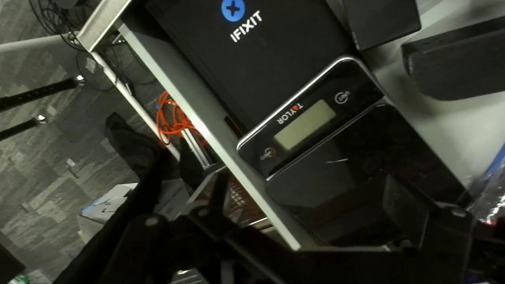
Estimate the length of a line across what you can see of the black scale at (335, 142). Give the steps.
Physical size ≈ 14.9 cm
Edges: (293, 214), (406, 122)
Apparent size = sqrt((406 - 293)^2 + (214 - 122)^2) = 146 px
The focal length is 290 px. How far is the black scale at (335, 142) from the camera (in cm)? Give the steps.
Depth = focal length * physical size / apparent size = 290 * 14.9 / 146 = 29.6 cm
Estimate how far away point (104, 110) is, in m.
1.413
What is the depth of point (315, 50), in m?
0.258
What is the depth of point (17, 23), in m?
1.264
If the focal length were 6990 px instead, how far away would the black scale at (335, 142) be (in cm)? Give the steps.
Depth = focal length * physical size / apparent size = 6990 * 14.9 / 146 = 713.4 cm
